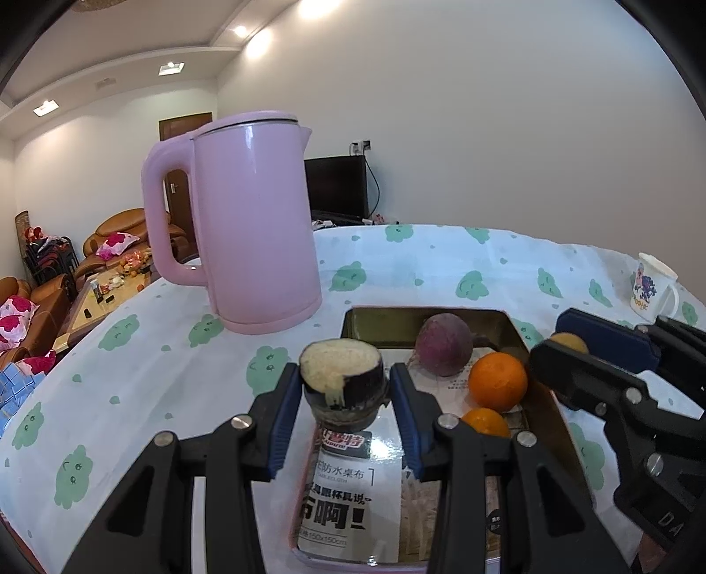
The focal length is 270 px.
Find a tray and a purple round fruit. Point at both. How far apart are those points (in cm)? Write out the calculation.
Tray: at (386, 327), depth ≈ 24.6 cm
Purple round fruit: at (445, 339), depth ≈ 19.4 cm
Difference across the image ≈ 3.8 cm
Depth difference = 24.6 − 19.4 = 5.2 cm
Straight-line distance = √(difference across the image² + depth difference²) = √(3.8² + 5.2²) = 6.4 cm
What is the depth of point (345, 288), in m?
0.364
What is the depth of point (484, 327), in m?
0.225
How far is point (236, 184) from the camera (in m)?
0.219
